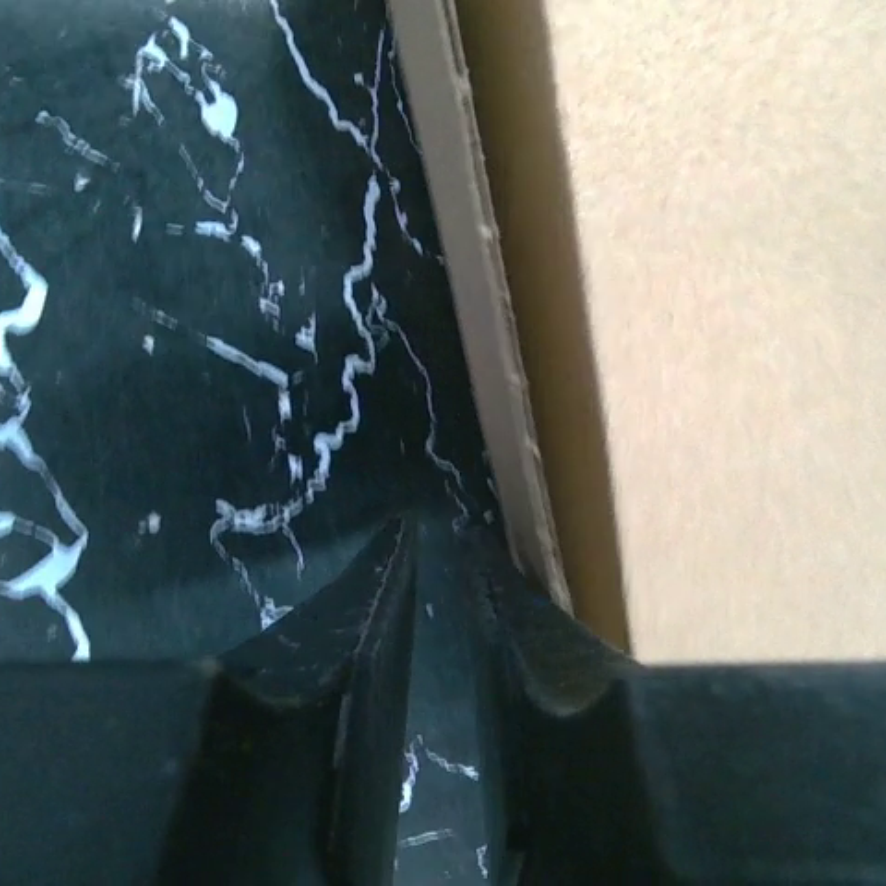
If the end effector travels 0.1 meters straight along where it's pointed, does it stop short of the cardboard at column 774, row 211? no
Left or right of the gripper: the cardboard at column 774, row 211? right
